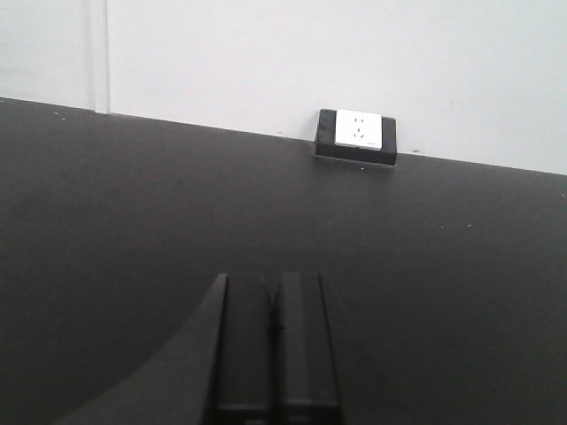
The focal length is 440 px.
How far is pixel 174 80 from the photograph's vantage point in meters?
0.849

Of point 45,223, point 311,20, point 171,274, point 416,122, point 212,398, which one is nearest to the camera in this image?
point 212,398

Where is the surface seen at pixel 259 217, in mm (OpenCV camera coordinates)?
(-18, 29, 555)

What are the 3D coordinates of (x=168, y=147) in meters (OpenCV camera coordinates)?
(-0.179, -0.080, 0.748)

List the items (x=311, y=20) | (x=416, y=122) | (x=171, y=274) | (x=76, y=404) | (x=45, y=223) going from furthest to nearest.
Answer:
(x=416, y=122)
(x=311, y=20)
(x=45, y=223)
(x=171, y=274)
(x=76, y=404)

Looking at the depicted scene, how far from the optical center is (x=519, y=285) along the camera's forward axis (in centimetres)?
48.6

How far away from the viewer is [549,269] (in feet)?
1.730

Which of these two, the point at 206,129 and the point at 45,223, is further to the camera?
the point at 206,129

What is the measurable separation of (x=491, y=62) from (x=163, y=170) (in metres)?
0.615

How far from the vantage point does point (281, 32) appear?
2.630 ft

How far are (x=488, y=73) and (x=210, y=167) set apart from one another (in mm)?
541

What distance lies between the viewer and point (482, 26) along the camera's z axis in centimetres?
77.6

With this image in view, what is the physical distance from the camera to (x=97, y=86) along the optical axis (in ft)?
2.818

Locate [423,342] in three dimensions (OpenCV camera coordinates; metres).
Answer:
(0.131, 0.129, 0.383)

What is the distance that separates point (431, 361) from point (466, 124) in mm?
611

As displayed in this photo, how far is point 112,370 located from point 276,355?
273 mm

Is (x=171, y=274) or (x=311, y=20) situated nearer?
(x=171, y=274)

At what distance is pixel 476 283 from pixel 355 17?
20.42 inches

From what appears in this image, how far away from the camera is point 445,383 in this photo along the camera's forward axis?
13.47 inches

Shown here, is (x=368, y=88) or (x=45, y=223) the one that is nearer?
(x=45, y=223)

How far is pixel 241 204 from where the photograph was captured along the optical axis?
583 millimetres

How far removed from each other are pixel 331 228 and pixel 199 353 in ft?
1.564

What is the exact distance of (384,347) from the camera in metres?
0.371
